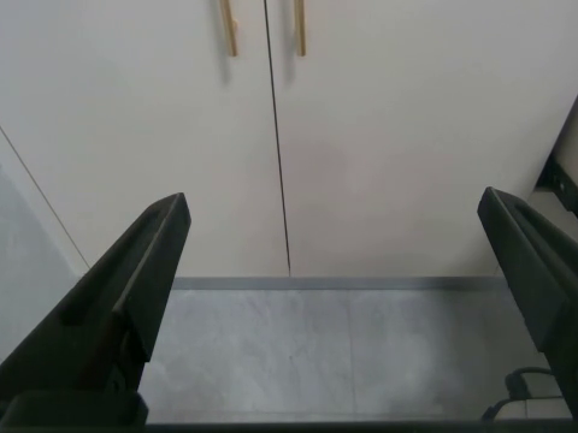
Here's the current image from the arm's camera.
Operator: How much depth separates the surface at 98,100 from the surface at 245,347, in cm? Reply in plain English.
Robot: My estimate is 24.4 centimeters.
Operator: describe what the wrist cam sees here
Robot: Two dark gripper fingers in front of a closed white double-door cabinet with brass-coloured handles, standing over a grey tiled floor.
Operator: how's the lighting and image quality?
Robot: Lighting is dim and the image is a bit soft, but the scene is still readable.
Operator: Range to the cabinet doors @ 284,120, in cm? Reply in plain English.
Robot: I'd say 54.9 centimeters.
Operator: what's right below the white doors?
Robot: a grey baseboard strip, then the grey floor
